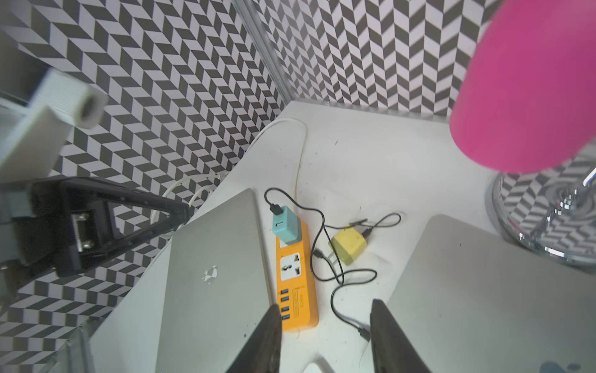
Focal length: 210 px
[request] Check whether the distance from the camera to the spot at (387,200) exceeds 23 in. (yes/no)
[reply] no
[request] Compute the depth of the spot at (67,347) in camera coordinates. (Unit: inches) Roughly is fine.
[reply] around 18 in
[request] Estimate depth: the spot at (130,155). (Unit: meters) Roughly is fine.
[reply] around 0.46 m
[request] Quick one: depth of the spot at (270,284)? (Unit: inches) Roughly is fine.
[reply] around 13 in
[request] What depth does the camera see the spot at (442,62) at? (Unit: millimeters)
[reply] around 325 mm
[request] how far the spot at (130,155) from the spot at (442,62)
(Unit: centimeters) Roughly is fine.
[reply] around 63 cm
